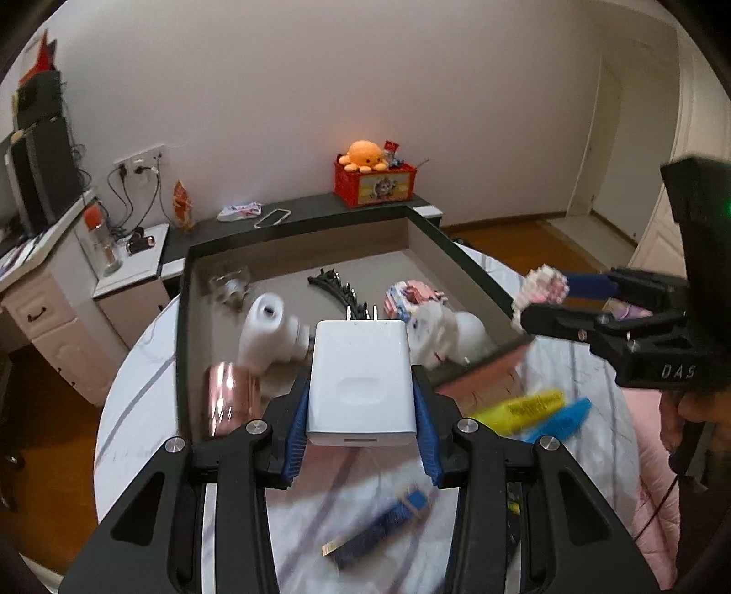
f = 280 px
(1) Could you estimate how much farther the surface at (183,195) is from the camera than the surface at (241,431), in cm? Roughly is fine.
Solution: 83 centimetres.
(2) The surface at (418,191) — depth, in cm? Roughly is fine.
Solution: 152 centimetres.
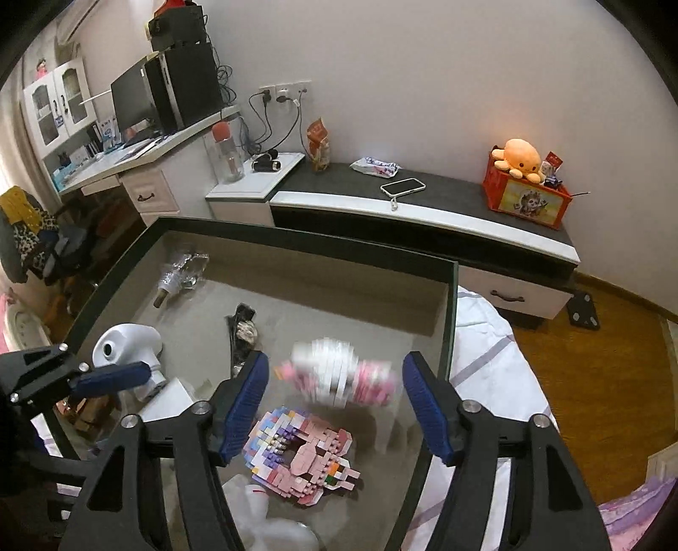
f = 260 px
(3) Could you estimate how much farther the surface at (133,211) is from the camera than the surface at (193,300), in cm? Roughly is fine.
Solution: 152 centimetres.
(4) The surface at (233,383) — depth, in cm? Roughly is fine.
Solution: 9 centimetres.
